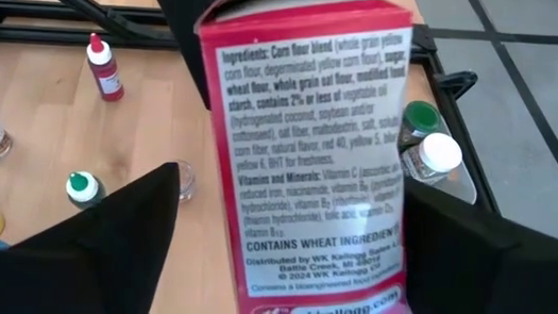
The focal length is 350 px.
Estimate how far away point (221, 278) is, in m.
0.403
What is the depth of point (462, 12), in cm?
203.5
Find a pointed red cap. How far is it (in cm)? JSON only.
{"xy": [95, 42], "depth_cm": 41.6}
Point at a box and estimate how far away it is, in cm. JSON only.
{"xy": [305, 44], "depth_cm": 6.2}
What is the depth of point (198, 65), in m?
0.087
